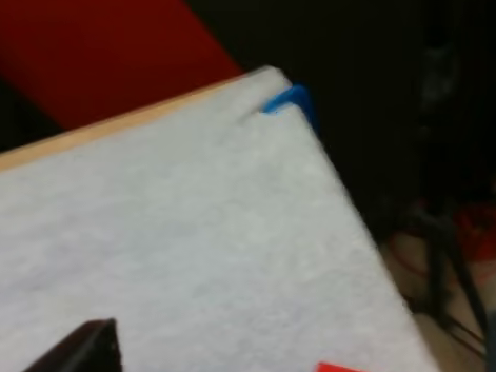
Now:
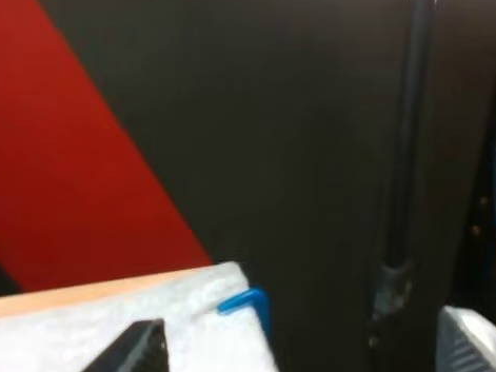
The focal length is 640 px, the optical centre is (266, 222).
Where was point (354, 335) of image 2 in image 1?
[406, 141]
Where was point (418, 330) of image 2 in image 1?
[471, 127]
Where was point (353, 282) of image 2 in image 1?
[398, 86]
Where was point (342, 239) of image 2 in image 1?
[381, 41]
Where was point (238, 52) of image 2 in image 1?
out of view
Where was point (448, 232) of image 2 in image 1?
[490, 15]
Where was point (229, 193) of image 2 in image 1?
[258, 10]
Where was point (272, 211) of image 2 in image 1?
[304, 22]
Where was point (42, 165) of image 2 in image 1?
[73, 12]
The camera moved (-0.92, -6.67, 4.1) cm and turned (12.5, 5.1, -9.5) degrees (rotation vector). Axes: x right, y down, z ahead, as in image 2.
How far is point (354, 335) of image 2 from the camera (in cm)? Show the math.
In image 1: (406, 141)
Lens distortion: small
Corrected for the turn = (406, 141) rotated by (-12.5, -5.1, 9.5) degrees = (347, 300)
Disparity in y = 300 − 335 = -35 px
Pixels from centre = 300 − 222 = 78 px
Depth = (focal length × move down − pixels from centre × move ahead) / disparity = (640 × (-6.67) − 78 × 4.1) / (-35) = (-4268.8 − 319.8) / (-35) = -4588.6 / (-35) = 131.1 cm
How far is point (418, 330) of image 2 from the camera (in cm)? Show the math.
In image 1: (471, 127)
Lens distortion: small
Corrected for the turn = (471, 127) rotated by (-12.5, -5.1, 9.5) degrees = (410, 297)
Disparity in y = 297 − 330 = -33 px
Pixels from centre = 297 − 222 = 75 px
Depth = (focal length × move down − pixels from centre × move ahead) / disparity = (640 × (-6.67) − 75 × 4.1) / (-33) = (-4268.8 − 307.5) / (-33) = -4576.3 / (-33) = 138.7 cm
